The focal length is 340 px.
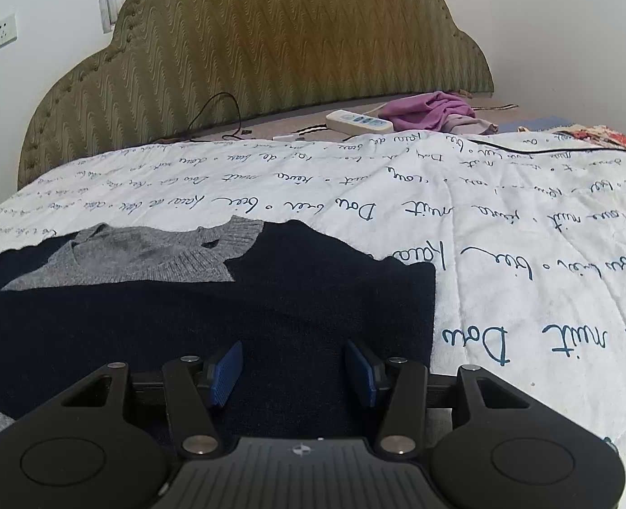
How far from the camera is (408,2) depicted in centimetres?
103.8

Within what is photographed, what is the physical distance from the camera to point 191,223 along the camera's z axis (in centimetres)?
27.5

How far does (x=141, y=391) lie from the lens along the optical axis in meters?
0.082

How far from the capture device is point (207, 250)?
0.222 m

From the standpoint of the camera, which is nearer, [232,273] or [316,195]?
[232,273]

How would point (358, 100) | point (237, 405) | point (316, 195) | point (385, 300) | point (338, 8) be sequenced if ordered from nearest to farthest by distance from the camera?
point (237, 405), point (385, 300), point (316, 195), point (338, 8), point (358, 100)

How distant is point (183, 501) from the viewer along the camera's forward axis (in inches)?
1.52

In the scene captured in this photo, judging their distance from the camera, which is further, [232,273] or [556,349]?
[232,273]

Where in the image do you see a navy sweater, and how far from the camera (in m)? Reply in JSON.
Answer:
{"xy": [169, 327], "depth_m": 0.142}

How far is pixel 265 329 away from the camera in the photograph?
0.139m

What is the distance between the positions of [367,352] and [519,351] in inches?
3.20

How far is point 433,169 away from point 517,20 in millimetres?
1649

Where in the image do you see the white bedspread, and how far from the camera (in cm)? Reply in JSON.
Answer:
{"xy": [485, 236], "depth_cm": 21.4}

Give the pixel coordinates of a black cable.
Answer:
(554,151)

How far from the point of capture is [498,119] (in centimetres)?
84.5

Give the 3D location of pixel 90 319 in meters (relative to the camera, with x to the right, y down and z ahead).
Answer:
(-0.117, 0.033, 0.148)

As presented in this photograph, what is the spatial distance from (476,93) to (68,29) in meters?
1.734

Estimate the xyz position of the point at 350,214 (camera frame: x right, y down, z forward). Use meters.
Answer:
(0.029, -0.031, 0.259)

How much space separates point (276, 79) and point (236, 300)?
979 mm

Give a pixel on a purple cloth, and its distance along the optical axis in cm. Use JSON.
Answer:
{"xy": [431, 110], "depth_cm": 65.6}

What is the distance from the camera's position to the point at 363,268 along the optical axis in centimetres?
19.3

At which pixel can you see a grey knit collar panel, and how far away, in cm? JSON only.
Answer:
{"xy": [146, 259], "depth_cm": 22.1}

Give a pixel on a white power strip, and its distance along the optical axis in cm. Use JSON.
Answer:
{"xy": [359, 121], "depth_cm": 67.2}
